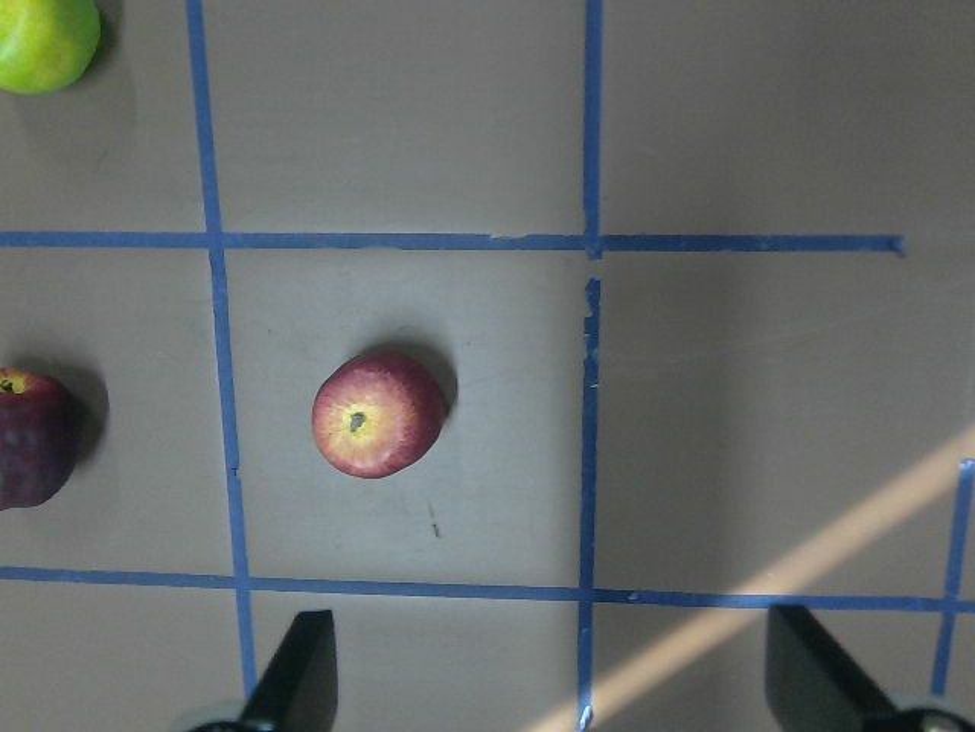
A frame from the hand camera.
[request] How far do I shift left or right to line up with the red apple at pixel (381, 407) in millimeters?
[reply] left by 78
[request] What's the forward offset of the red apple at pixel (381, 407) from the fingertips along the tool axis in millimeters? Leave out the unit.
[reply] 248
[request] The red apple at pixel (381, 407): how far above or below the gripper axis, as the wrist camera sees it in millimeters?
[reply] up by 7
